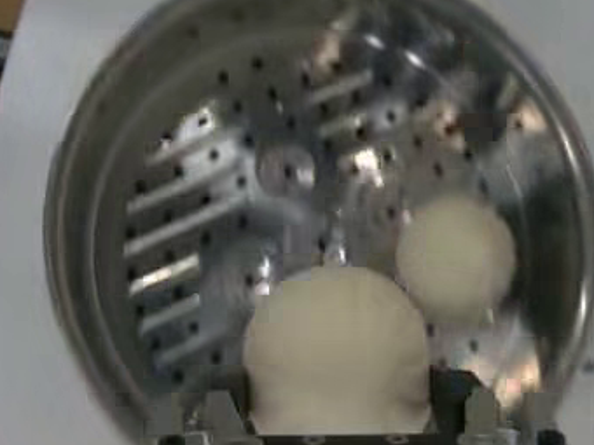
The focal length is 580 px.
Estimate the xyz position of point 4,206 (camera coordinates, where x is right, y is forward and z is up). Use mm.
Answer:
(-248, 496, 13)

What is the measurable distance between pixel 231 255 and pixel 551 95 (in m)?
0.211

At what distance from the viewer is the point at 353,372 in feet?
0.686

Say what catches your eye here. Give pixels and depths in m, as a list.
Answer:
- tray (224,196): 0.365 m
- resting bun (456,260): 0.325 m

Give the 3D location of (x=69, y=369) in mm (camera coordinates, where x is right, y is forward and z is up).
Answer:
(-188, 474, -121)

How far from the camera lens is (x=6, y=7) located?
1.257 metres

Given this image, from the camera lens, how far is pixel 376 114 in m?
0.385

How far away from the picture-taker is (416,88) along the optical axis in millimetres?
389

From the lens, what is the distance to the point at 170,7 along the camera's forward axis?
30.6 cm

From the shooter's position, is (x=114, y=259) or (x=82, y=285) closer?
(x=82, y=285)

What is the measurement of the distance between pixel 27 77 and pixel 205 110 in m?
0.238

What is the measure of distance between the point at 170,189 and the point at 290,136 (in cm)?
8.4

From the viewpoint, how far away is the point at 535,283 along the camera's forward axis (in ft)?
1.141

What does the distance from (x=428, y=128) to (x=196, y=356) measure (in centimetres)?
21.0

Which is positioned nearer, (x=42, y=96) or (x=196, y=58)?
(x=196, y=58)

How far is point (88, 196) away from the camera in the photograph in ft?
1.098

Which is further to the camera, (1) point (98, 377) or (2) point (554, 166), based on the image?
(2) point (554, 166)

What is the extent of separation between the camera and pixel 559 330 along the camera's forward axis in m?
0.315
